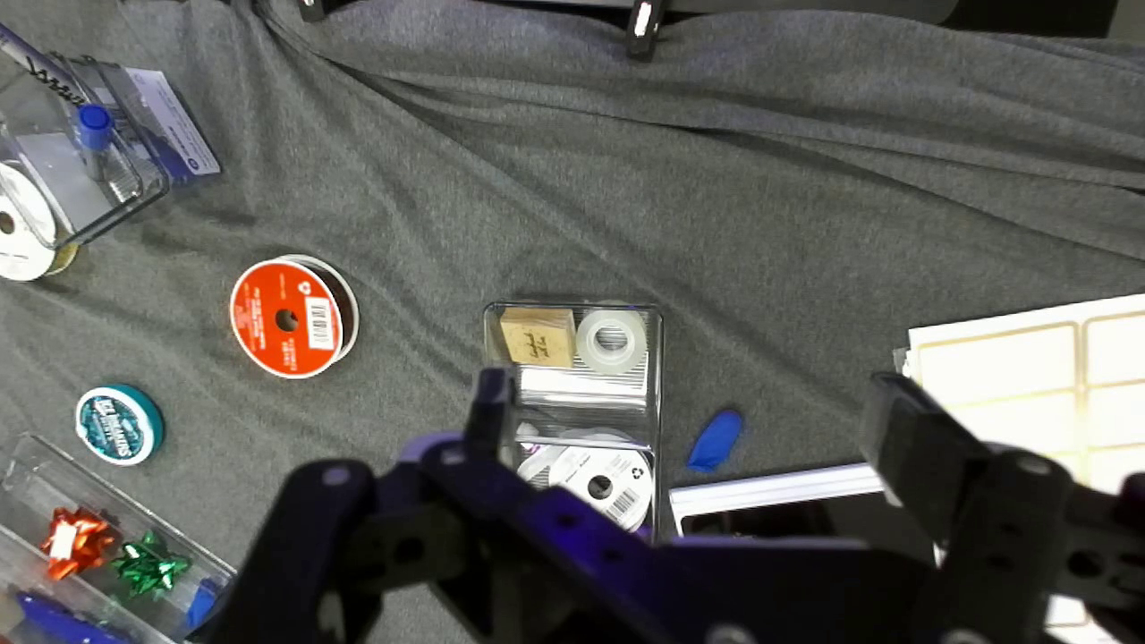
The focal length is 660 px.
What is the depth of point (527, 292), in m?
0.52
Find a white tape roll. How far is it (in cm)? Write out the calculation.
Position in the image: (610, 360)
Edges: (577, 342), (646, 342)
Size in the image = 646 - 577 = 69 px
Actual size: about 5.3 cm
Distance = focal length * actual size / size in the image = 660 * 5.3 / 69 = 50.7 cm
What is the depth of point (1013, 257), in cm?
45.5
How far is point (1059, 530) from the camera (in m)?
0.09
